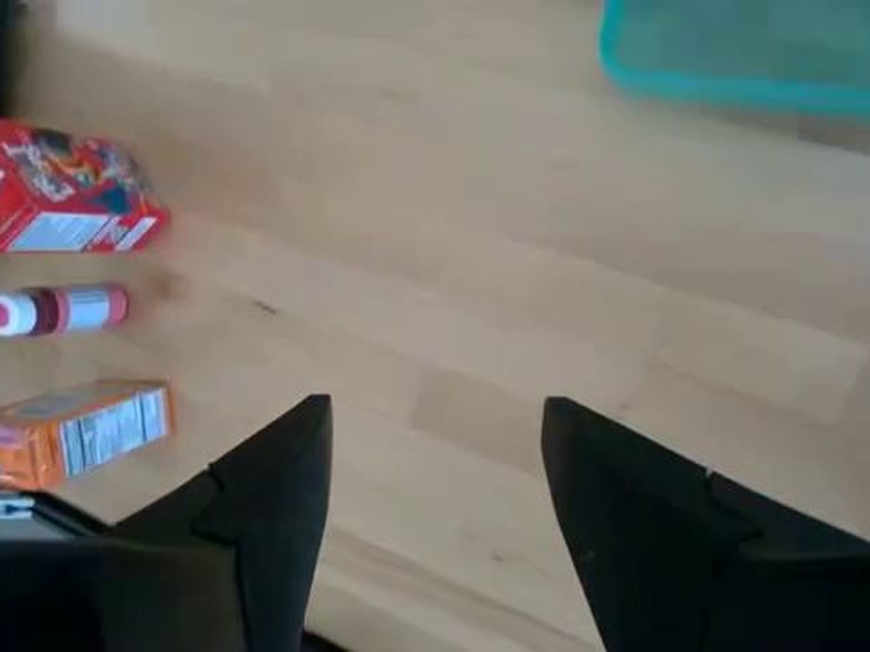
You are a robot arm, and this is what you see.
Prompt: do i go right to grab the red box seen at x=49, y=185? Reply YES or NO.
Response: NO.

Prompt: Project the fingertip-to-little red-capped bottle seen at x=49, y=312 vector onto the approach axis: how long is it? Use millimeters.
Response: 279

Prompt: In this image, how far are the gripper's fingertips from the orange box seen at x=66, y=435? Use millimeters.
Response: 339

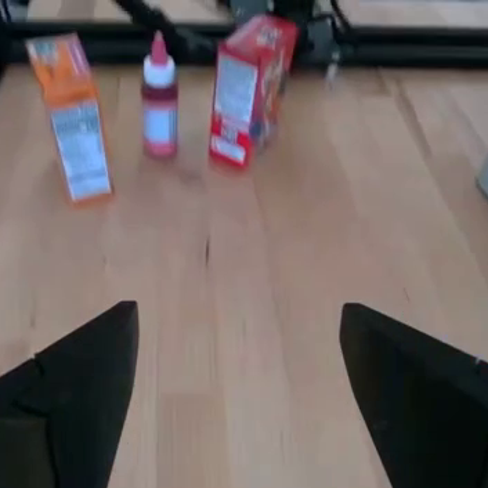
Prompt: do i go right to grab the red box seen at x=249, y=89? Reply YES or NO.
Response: YES.

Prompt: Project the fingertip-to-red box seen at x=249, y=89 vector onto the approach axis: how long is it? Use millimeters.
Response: 303

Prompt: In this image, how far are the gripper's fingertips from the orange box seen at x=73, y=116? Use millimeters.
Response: 284

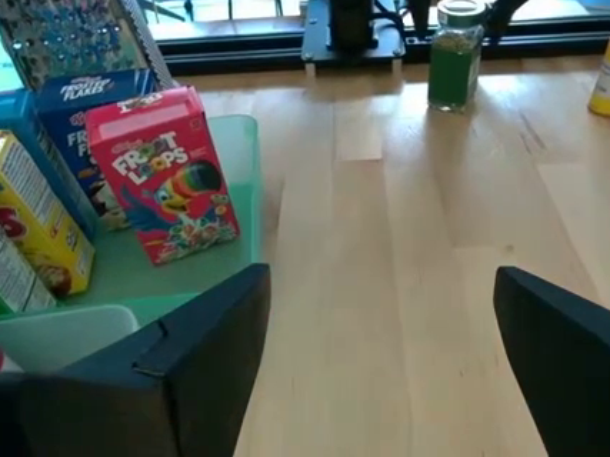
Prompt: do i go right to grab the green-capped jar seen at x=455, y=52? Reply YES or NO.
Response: YES.

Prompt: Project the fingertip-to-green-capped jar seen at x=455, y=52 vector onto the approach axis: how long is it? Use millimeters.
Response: 383

